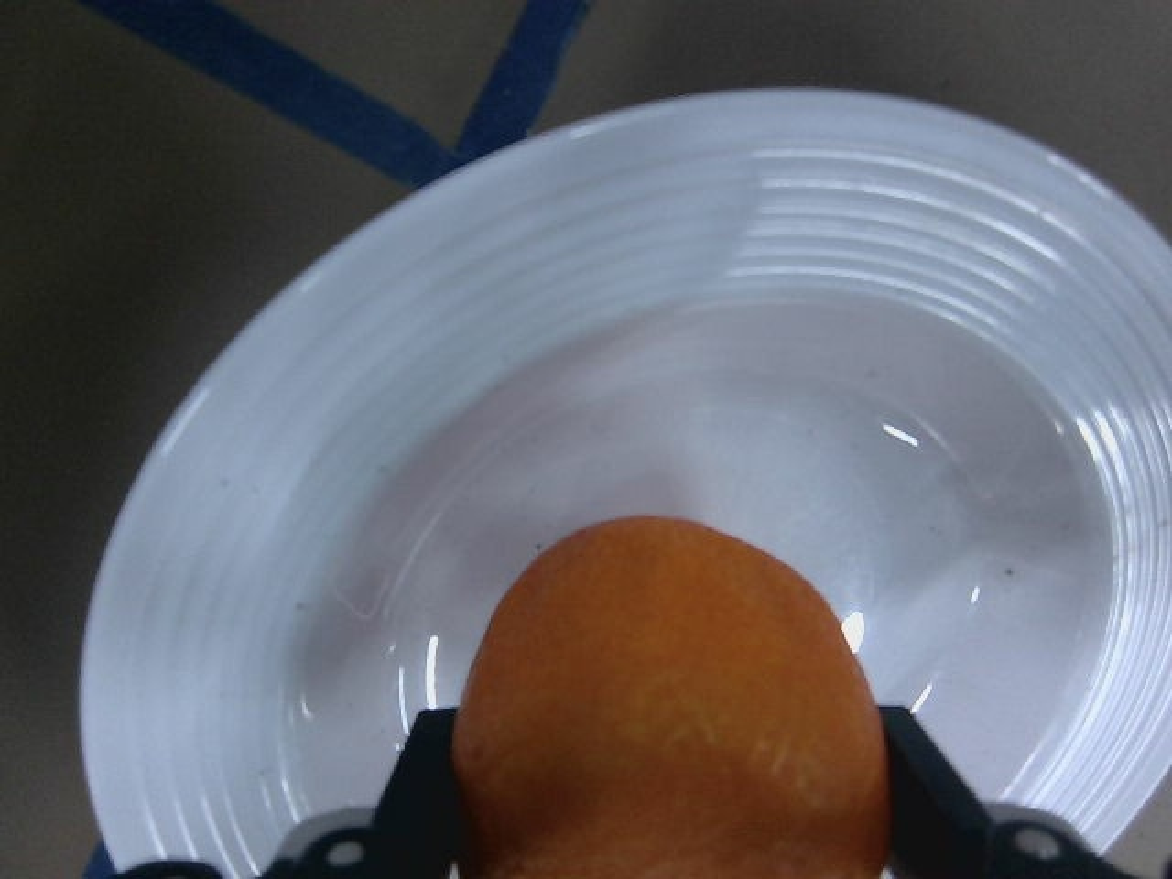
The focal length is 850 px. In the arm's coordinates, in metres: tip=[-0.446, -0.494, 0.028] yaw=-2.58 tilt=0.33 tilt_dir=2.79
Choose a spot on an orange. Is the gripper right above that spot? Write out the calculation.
Orange: pixel (669, 715)
Spot straight below the gripper: (614, 642)
Offset right in the image ≈ -0.007 m (measured in the arm's xy plane; from this camera angle, the point appears right of the landing spot)
Offset up in the image ≈ 0.033 m (measured in the arm's xy plane; from this camera angle, the point appears below the landing spot)
Image right, in the arm's axes = (cos(yaw), sin(yaw)) = (cos(-2.58), sin(-2.58)) = (-0.846, -0.533)
Image up, in the arm's axes = (-sin(yaw), cos(yaw)) = (0.533, -0.846)
Move = offset right × image right + offset up × image up = -0.007 × (-0.846, -0.533) + 0.033 × (0.533, -0.846) = (0.024, -0.024) m
New position = tip + move = (-0.446, -0.494) + (0.024, -0.024) = (-0.422, -0.518) m
Length of the move = √(0.024² + (-0.024)²) = 0.034 m
Lined up (within 0.02 m)? 0.034 ≥ 0.02, so no
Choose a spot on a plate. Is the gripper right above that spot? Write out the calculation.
Plate: pixel (848, 330)
Spot straight below the gripper: (614, 642)
Offset right in the image ≈ 0.038 m
Offset up in the image ≈ 0.075 m
Image right, in the arm's axes = (cos(yaw), sin(yaw)) = (cos(-2.58), sin(-2.58)) = (-0.846, -0.533)
Image up, in the arm's axes = (-sin(yaw), cos(yaw)) = (0.533, -0.846)
Move = offset right × image right + offset up × image up = 0.038 × (-0.846, -0.533) + 0.075 × (0.533, -0.846) = (0.008, -0.084) m
New position = tip + move = (-0.446, -0.494) + (0.008, -0.084) = (-0.438, -0.578) m
Length of the move = √(0.008² + (-0.084)²) = 0.084 m
Lined up (within 0.02 m)? 0.084 ≥ 0.02, so no
